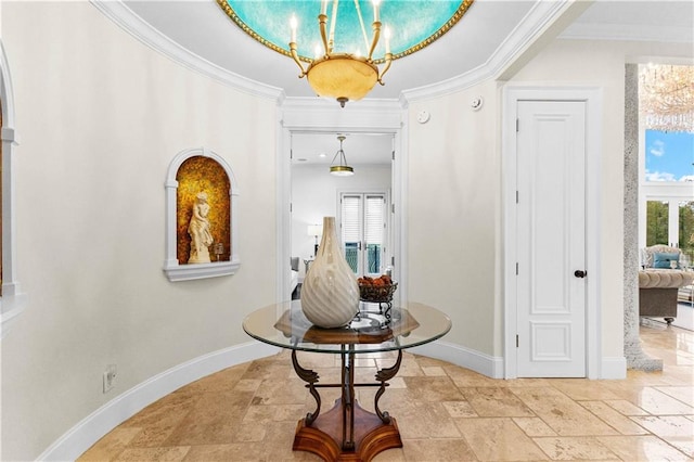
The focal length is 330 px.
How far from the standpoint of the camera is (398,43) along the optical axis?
8.63 ft

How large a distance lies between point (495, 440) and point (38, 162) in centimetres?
291

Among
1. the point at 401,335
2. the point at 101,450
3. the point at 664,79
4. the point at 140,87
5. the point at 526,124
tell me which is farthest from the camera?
the point at 664,79

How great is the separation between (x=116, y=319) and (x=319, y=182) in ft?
19.2

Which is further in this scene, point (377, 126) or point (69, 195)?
point (377, 126)

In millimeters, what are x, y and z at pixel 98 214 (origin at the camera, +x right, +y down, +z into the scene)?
(-1523, -103, 2016)

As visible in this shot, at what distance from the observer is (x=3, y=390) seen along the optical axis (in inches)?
55.9

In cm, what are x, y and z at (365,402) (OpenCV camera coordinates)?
(14, 126, 241)

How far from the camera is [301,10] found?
240 cm

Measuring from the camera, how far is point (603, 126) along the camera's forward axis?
278 cm

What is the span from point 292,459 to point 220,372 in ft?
4.59

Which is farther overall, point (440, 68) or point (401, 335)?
point (440, 68)

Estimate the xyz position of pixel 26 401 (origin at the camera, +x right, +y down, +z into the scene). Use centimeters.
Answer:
(-150, 80, 154)

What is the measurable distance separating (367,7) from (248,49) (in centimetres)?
97

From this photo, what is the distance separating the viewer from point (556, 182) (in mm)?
2795

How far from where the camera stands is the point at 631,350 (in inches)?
115

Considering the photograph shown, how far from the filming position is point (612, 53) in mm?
2799

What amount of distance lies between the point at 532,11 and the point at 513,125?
88 cm

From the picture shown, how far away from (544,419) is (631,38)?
3113 mm

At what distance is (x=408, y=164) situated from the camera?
345 cm

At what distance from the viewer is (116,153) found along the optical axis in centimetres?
216

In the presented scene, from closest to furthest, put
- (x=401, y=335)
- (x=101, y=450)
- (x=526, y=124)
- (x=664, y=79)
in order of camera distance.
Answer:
(x=401, y=335)
(x=101, y=450)
(x=526, y=124)
(x=664, y=79)
